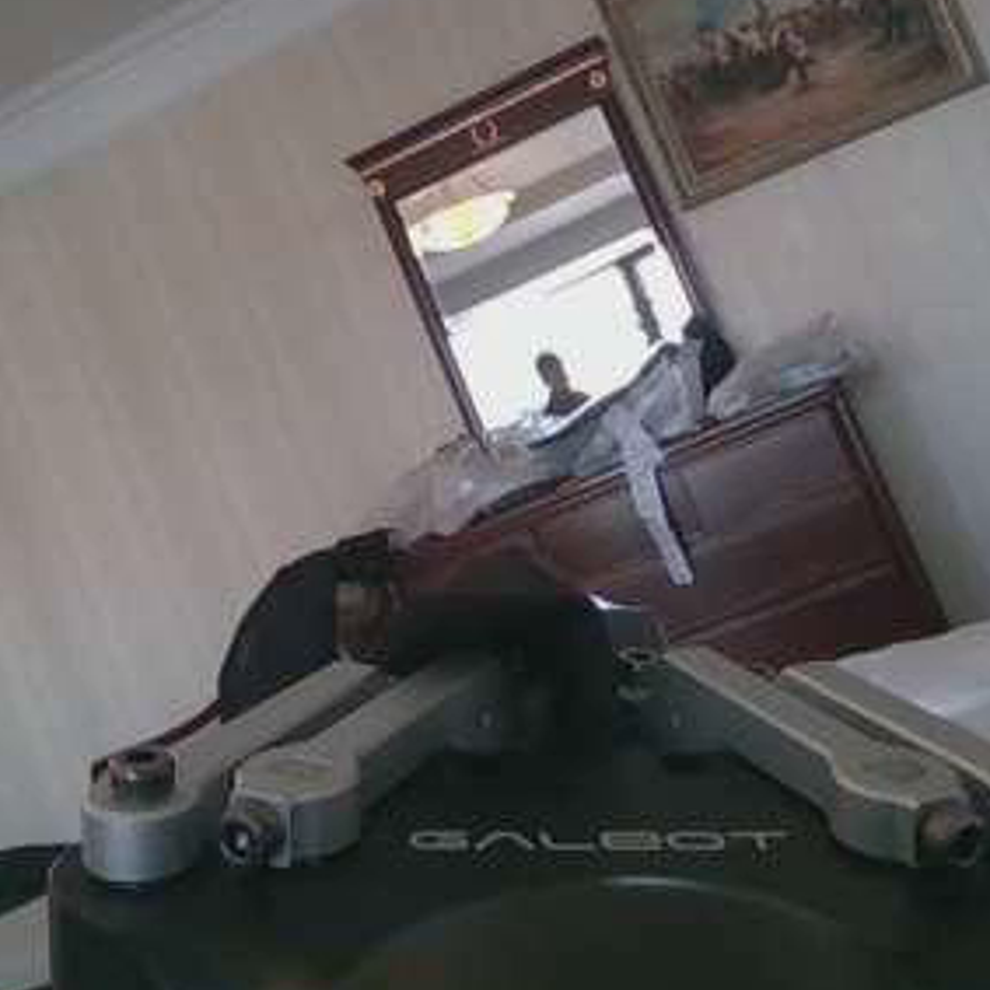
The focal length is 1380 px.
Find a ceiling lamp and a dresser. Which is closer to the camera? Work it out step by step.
Ceiling lamp: at (467, 222), depth ≈ 360.2 cm
Dresser: at (774, 498), depth ≈ 296.1 cm
Depths: 296.1 < 360.2
Answer: dresser
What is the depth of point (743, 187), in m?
3.45
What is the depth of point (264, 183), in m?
3.80
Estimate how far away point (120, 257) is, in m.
3.91
